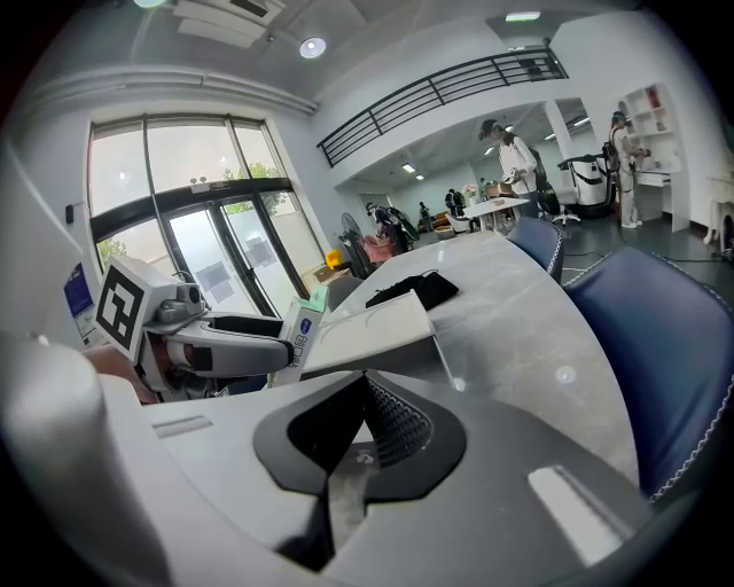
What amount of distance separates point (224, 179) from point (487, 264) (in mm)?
3568

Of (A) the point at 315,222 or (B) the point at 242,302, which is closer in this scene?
(B) the point at 242,302

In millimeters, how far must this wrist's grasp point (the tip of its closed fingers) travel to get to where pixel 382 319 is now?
215

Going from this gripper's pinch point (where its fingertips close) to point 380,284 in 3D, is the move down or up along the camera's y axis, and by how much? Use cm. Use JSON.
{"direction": "up", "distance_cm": 6.9}

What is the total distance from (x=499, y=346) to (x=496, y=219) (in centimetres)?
195.0

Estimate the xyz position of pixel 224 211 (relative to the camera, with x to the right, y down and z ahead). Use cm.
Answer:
(-225.5, -121.7, 214.3)

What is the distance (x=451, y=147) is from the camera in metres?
3.260

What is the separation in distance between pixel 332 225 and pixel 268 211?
134.6 centimetres

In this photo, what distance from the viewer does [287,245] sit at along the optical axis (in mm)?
3042

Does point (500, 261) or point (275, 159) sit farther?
point (275, 159)

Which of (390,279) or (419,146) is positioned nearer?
(390,279)

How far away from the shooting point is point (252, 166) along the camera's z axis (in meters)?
2.535

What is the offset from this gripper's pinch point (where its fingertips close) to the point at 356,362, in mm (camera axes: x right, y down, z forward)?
(-10, 62, 148)

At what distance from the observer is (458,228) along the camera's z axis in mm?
2009

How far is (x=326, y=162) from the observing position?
373.3 cm

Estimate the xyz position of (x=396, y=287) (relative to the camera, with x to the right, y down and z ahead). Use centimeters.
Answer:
(9.1, -0.4, 53.8)

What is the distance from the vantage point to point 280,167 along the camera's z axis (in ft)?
9.957

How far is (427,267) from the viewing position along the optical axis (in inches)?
26.27

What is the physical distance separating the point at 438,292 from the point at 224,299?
8.936ft

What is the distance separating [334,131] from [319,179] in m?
1.294

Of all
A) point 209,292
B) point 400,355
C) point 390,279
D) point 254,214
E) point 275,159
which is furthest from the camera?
point 275,159

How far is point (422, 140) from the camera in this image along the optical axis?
2792 mm

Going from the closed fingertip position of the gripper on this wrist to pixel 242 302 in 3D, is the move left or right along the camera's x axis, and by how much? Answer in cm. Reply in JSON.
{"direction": "left", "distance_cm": 184.5}

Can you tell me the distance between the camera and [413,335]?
23.8 cm

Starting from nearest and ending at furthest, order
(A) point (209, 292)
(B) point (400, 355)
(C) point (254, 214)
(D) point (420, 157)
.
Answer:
(B) point (400, 355), (A) point (209, 292), (C) point (254, 214), (D) point (420, 157)

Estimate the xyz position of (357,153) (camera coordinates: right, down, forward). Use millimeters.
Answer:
(-227, -3063, 3329)

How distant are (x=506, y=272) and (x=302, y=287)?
312.0 centimetres
